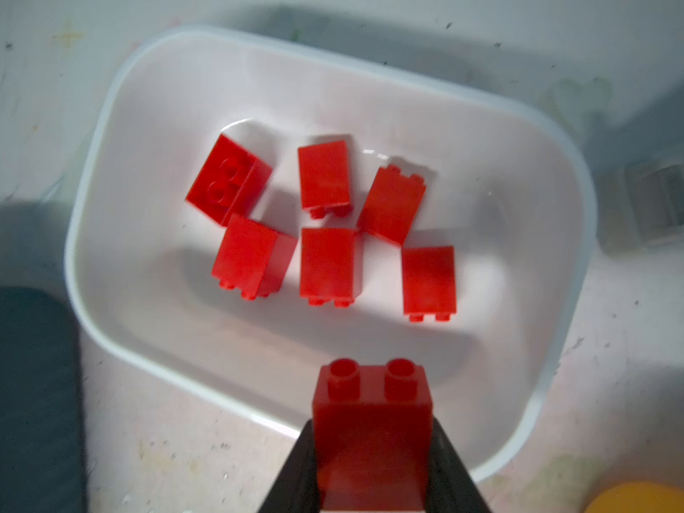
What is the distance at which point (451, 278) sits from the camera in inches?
6.40

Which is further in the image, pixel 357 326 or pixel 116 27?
pixel 116 27

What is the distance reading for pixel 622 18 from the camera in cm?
16.7

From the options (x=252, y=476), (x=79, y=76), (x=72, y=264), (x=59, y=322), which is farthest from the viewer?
(x=79, y=76)

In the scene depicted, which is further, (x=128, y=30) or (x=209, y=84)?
(x=128, y=30)

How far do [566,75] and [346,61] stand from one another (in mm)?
144

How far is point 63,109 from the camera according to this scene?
26.1 centimetres

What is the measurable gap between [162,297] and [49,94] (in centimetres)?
20.2

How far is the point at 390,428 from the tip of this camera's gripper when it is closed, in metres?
0.026

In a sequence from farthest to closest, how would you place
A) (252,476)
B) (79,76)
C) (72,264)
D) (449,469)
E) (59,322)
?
1. (79,76)
2. (59,322)
3. (252,476)
4. (72,264)
5. (449,469)

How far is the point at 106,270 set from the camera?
0.573ft

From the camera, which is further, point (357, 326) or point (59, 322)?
point (59, 322)

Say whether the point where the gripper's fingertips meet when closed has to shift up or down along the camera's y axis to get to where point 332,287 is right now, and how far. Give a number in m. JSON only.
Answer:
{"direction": "up", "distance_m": 0.037}

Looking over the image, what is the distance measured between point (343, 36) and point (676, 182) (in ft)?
0.680

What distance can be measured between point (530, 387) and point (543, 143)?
0.101 meters

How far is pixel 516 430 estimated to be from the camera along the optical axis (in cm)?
11.4

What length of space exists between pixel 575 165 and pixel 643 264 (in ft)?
0.338

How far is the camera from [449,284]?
163 millimetres

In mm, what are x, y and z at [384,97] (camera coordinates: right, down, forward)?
(23, -76, 149)

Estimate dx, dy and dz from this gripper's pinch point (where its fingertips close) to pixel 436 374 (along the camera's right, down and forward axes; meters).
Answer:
(0.053, 0.017, 0.086)

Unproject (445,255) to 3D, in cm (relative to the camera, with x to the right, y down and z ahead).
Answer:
(6.1, 0.0, 16.5)

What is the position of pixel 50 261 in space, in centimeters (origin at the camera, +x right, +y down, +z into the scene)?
(-23.4, 0.4, 25.7)

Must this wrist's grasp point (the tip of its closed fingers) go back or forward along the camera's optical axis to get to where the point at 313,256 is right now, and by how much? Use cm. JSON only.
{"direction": "forward", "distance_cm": 7.7}

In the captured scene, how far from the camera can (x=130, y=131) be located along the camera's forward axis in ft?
0.567

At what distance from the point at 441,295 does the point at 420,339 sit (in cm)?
3.6

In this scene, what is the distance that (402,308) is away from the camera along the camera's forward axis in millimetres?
186

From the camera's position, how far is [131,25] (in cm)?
24.8
